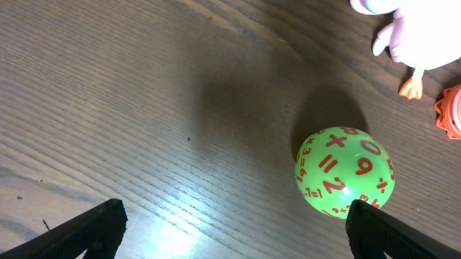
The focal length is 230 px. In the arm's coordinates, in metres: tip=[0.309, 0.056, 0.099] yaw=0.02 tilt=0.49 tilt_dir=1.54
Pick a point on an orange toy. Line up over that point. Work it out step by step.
Orange toy: at (447, 107)
Where the gripper would land: (227, 172)
Gap right in the image: about 0.184 m
Gap up in the image: about 0.057 m
Image right, in the arm's axes = (cos(yaw), sin(yaw)) = (cos(0.02), sin(0.02)) = (1.000, 0.020)
Image up, in the arm's axes = (-sin(yaw), cos(yaw)) = (-0.020, 1.000)
Move = gap right * image right + gap up * image up = 0.184 * (1.000, 0.020) + 0.057 * (-0.020, 1.000) = (0.183, 0.061) m
Goal = tip + move = (0.309, 0.056) + (0.183, 0.061) = (0.492, 0.117) m
Distance to move = sqrt(0.183^2 + 0.061^2) = 0.193 m
Already lined up (within 0.02 m)? 0.193 >= 0.02, so no
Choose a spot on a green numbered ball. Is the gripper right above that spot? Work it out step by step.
Green numbered ball: at (344, 173)
Where the gripper would land: (227, 172)
Gap right in the image: about 0.071 m
Gap up in the image: about 0.009 m
Image right, in the arm's axes = (cos(yaw), sin(yaw)) = (cos(0.02), sin(0.02)) = (1.000, 0.020)
Image up, in the arm's axes = (-sin(yaw), cos(yaw)) = (-0.020, 1.000)
Move = gap right * image right + gap up * image up = 0.071 * (1.000, 0.020) + 0.009 * (-0.020, 1.000) = (0.071, 0.010) m
Goal = tip + move = (0.309, 0.056) + (0.071, 0.010) = (0.380, 0.066) m
Distance to move = sqrt(0.071^2 + 0.010^2) = 0.072 m
Lined up (within 0.02 m)? 0.072 >= 0.02, so no
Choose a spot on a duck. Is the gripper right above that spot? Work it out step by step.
Duck: at (421, 37)
Where the gripper would land: (227, 172)
Gap right in the image: about 0.144 m
Gap up in the image: about 0.107 m
Image right, in the arm's axes = (cos(yaw), sin(yaw)) = (cos(0.02), sin(0.02)) = (1.000, 0.020)
Image up, in the arm's axes = (-sin(yaw), cos(yaw)) = (-0.020, 1.000)
Move = gap right * image right + gap up * image up = 0.144 * (1.000, 0.020) + 0.107 * (-0.020, 1.000) = (0.142, 0.110) m
Goal = tip + move = (0.309, 0.056) + (0.142, 0.110) = (0.451, 0.166) m
Distance to move = sqrt(0.142^2 + 0.110^2) = 0.180 m
Lined up (within 0.02 m)? 0.180 >= 0.02, so no
